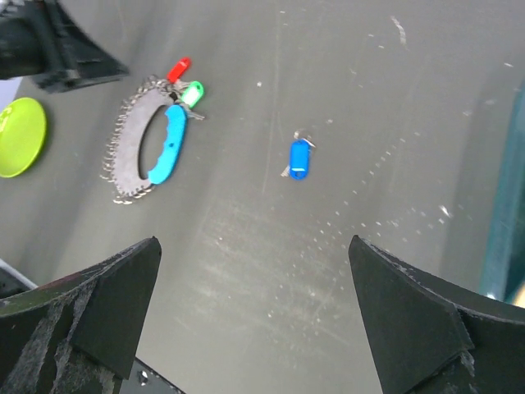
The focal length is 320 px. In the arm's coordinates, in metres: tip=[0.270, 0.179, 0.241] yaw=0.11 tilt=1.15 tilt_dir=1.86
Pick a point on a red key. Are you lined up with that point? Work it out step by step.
Red key: at (183, 65)
Spot straight below the gripper: (332, 263)
Gap right in the image: about -0.206 m
Gap up in the image: about 0.294 m
Image right, in the arm's axes = (cos(yaw), sin(yaw)) = (cos(0.11), sin(0.11)) = (0.994, 0.110)
Image up, in the arm's axes = (-sin(yaw), cos(yaw)) = (-0.110, 0.994)
Move = gap right * image right + gap up * image up = -0.206 * (0.994, 0.110) + 0.294 * (-0.110, 0.994) = (-0.237, 0.270) m
New position = tip + move = (0.270, 0.179) + (-0.237, 0.270) = (0.033, 0.449) m
Distance to move = sqrt((-0.237)^2 + 0.270^2) = 0.359 m
Lined up (within 0.02 m)? 0.359 >= 0.02, so no
